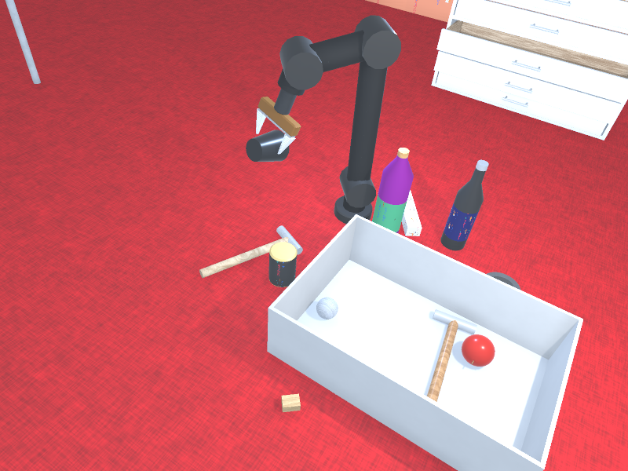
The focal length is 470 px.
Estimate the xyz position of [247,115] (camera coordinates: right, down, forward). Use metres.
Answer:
(-0.277, -0.500, 1.972)

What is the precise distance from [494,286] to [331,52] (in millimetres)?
694

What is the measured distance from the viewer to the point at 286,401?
40.85 inches

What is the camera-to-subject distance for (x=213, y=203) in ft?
5.056

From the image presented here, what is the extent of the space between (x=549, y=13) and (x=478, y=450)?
1765 millimetres

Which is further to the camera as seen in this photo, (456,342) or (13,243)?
(13,243)

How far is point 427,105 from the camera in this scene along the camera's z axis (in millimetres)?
2169

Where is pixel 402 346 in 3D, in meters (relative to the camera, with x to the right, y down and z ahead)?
(0.222, 0.280, 1.189)

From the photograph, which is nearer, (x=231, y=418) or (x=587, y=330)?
(x=231, y=418)

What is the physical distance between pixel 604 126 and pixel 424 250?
134.3cm

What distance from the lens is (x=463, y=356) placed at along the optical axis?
3.791 ft

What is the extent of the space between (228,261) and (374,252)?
41.2cm

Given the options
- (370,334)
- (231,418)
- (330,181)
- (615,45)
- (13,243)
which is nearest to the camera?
(231,418)

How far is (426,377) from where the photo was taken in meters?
1.129

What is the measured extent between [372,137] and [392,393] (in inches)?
27.61

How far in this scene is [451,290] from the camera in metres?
1.243

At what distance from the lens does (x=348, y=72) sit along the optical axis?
2363mm

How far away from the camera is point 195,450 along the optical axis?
3.173ft

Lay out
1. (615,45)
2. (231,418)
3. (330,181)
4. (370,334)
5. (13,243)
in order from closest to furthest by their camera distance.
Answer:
1. (231,418)
2. (370,334)
3. (13,243)
4. (330,181)
5. (615,45)

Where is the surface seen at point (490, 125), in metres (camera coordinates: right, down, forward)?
(0.776, -0.486, 2.079)

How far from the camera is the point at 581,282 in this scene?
1.411 m

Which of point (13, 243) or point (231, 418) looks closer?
point (231, 418)

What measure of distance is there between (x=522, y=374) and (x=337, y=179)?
0.873m
